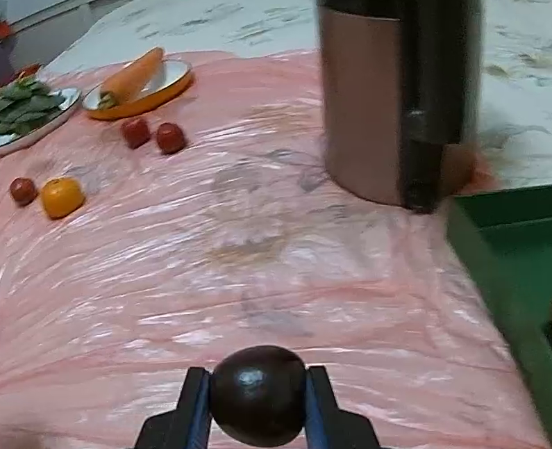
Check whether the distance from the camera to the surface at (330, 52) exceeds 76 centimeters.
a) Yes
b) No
b
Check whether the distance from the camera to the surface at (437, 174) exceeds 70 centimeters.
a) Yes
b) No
b
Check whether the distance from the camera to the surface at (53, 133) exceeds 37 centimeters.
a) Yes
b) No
a
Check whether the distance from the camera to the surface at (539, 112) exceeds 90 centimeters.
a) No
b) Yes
a
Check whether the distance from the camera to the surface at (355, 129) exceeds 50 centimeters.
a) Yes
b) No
b
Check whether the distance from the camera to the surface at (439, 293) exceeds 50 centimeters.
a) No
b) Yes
a
